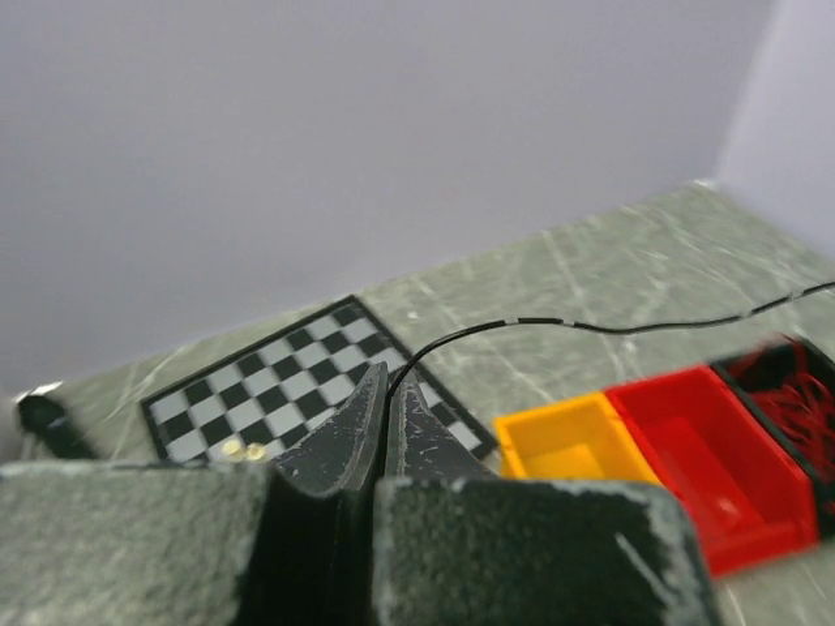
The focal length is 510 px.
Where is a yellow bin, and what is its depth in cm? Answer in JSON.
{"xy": [578, 437], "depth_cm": 55.7}
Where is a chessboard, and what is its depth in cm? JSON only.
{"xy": [265, 397], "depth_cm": 62.5}
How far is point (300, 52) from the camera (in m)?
0.554
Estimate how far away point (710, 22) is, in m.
0.721
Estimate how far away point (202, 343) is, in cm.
72.9
